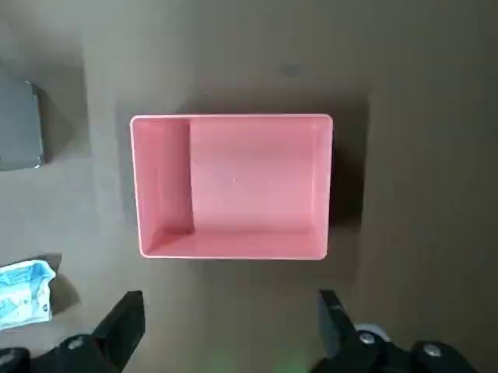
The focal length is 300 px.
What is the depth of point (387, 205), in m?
0.59
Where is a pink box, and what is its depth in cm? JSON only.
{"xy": [232, 186], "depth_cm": 58.9}
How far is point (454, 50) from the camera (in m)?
0.53
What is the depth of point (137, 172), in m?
0.50
